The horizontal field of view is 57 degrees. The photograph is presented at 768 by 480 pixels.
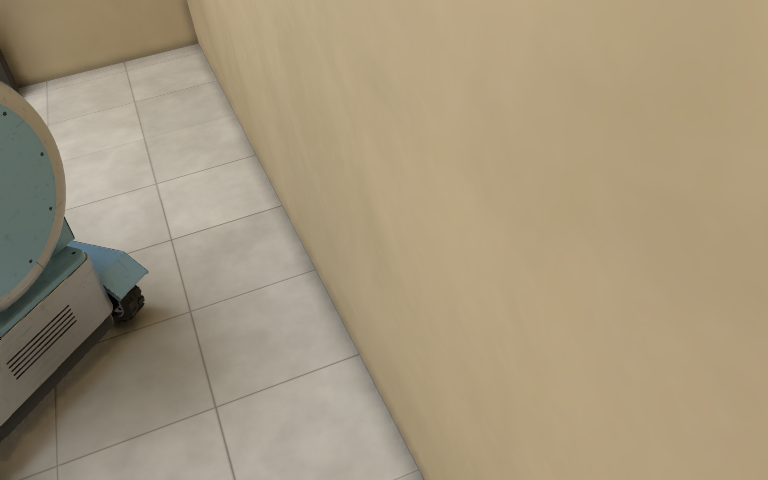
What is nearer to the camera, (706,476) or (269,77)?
(706,476)

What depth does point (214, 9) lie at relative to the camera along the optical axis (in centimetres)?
196.6

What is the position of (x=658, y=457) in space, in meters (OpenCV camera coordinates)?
(0.170, 0.135, 0.439)

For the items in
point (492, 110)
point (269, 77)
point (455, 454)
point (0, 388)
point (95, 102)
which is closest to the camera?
point (492, 110)

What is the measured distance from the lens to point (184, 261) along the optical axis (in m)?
1.754

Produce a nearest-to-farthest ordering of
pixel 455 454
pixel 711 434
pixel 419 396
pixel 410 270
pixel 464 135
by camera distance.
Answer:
pixel 711 434 < pixel 464 135 < pixel 410 270 < pixel 455 454 < pixel 419 396

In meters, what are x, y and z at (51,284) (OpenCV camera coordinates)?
(-0.630, 0.084, 1.345)

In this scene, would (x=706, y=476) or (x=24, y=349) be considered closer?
(x=706, y=476)

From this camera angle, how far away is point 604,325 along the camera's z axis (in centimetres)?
45.1

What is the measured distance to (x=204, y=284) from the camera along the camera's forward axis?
1676 mm

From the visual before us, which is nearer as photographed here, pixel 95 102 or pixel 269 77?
pixel 269 77

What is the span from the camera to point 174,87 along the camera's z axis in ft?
8.436

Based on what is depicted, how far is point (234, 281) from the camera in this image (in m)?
1.673

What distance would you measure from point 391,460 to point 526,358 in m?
0.717

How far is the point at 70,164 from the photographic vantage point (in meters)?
2.204

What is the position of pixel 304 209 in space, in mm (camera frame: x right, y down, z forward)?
(-173, -66, 1542)

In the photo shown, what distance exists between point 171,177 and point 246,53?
0.594m

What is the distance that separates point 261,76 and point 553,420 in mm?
1139

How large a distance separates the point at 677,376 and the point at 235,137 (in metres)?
1.980

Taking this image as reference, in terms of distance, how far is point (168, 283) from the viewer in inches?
66.68

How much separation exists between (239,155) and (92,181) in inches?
17.31

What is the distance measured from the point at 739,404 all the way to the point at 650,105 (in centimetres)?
15.3

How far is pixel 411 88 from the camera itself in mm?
652
